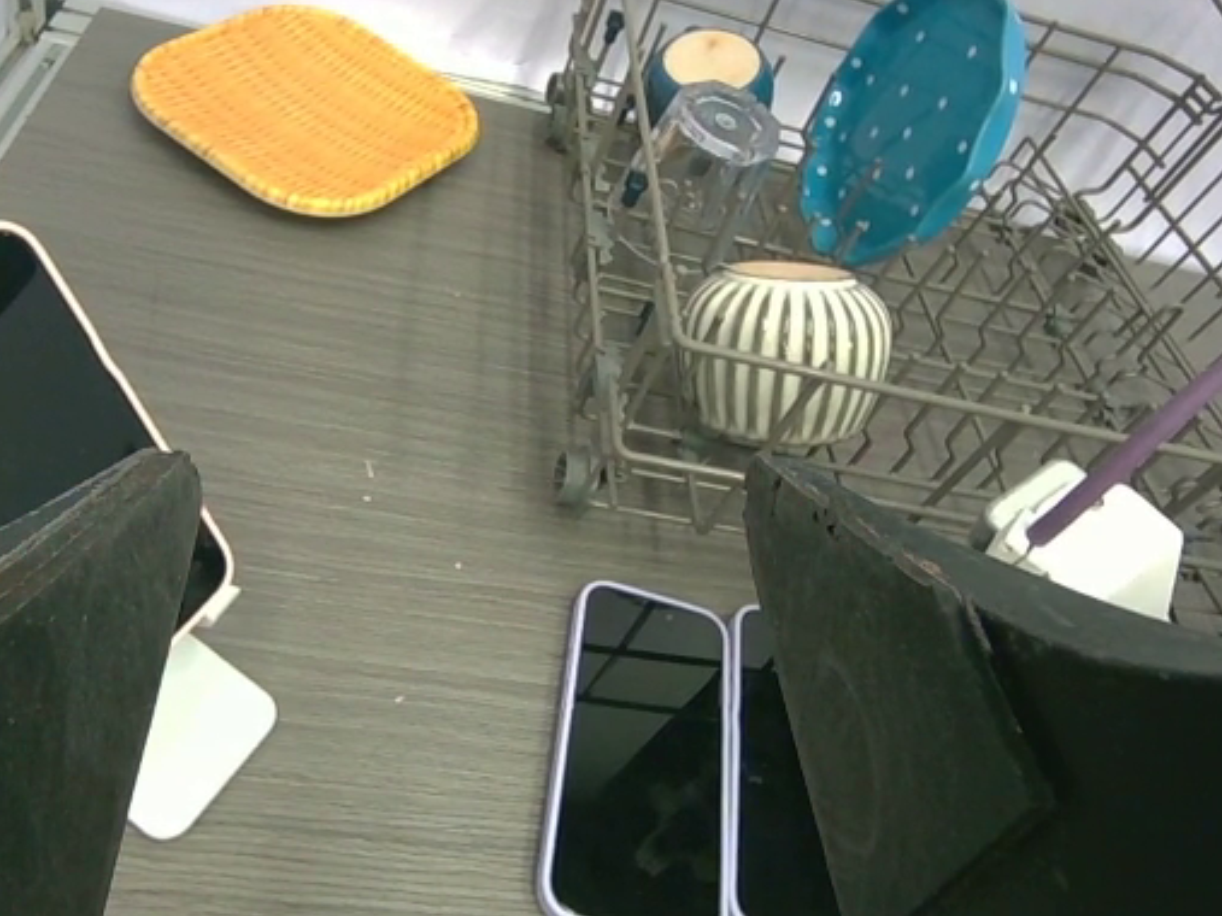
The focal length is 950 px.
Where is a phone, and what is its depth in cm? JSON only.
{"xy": [630, 859], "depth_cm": 37.0}
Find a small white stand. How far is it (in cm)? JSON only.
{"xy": [213, 714], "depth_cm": 36.9}
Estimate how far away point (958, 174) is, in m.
0.53
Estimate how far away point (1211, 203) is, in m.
0.83
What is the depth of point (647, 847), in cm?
37.5
